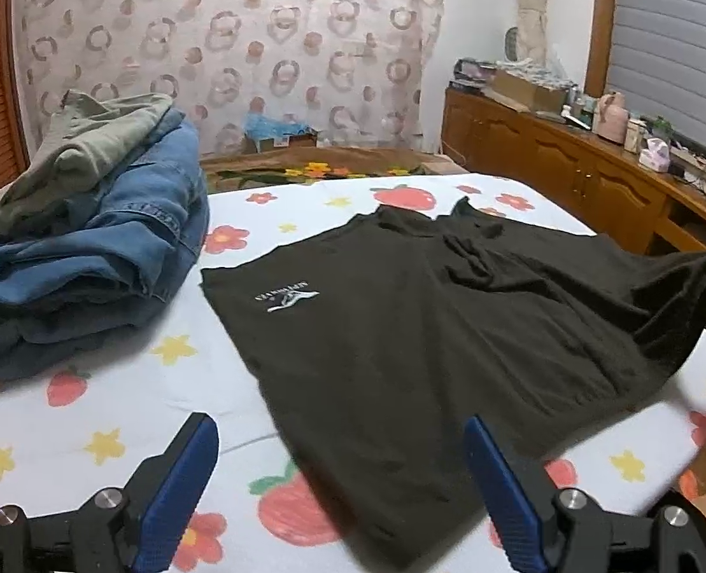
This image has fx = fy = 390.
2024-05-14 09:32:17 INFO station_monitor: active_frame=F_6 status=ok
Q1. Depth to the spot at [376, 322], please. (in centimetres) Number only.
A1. 25.9

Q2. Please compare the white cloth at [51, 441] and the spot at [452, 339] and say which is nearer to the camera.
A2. white cloth

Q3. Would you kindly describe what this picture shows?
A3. A dark garment is spread out on a white surface with a fruit and flower pattern, next to a pile of folded clothes, with gripper fingers in the foreground and a wooden cabinet in the background.

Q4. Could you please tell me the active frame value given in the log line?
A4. F_6

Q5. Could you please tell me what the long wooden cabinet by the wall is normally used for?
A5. It is normally used for storing household items.

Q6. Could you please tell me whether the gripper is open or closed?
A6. It is open.

